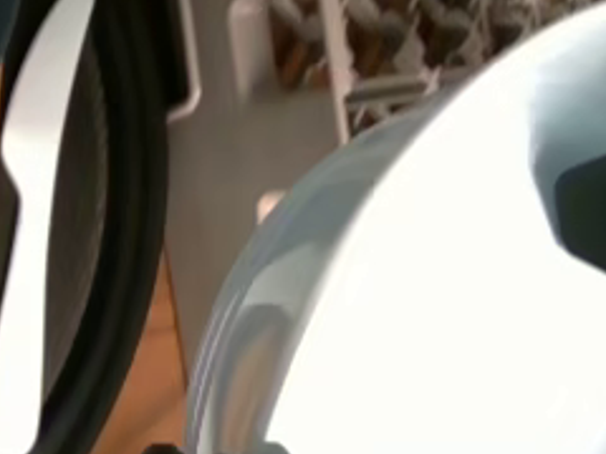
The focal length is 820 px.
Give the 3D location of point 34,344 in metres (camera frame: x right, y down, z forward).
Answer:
(-0.097, 0.042, 0.287)

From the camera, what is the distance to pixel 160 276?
1.108ft

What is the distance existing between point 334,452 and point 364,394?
0.010m

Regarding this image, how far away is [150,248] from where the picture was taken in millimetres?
308

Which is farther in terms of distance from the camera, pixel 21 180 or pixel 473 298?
pixel 21 180

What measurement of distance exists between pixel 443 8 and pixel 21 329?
0.279 metres

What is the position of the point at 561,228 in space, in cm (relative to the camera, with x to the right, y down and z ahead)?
(4.3, 0.0, 14.4)

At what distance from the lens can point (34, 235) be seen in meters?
0.288

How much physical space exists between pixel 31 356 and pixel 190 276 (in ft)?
0.239

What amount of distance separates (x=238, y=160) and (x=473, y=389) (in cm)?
17.4

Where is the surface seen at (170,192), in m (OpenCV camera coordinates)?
(-0.054, -0.014, 0.329)

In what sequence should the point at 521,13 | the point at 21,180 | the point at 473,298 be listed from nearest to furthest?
the point at 473,298
the point at 21,180
the point at 521,13

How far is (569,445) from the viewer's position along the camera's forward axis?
15.2cm

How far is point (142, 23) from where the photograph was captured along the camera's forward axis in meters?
0.305

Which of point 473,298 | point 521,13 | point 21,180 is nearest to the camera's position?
point 473,298

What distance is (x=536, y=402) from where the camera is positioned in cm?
14.9

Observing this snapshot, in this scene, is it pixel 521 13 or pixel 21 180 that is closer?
pixel 21 180

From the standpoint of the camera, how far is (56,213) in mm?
296

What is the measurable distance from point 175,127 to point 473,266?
0.201m

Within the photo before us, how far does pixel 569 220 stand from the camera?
0.143 meters

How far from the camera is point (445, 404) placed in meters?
0.140

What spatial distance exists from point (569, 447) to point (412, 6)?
310 millimetres

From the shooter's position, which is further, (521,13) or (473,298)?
(521,13)
